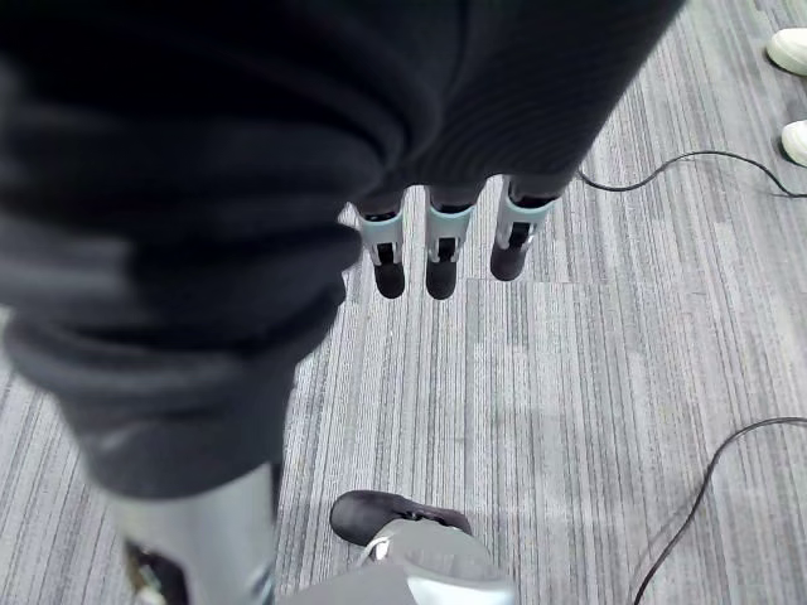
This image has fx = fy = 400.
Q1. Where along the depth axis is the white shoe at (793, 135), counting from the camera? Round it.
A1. 82 cm

